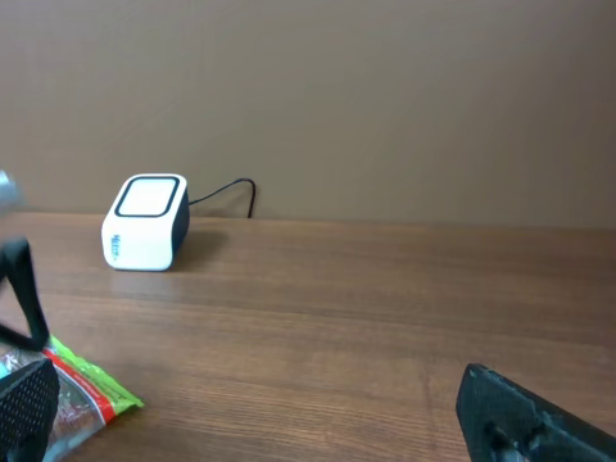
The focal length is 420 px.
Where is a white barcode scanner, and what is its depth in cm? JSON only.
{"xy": [146, 222], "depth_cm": 49.7}
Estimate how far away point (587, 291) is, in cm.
43.6
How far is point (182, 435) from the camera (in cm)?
29.8
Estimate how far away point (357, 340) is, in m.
0.384
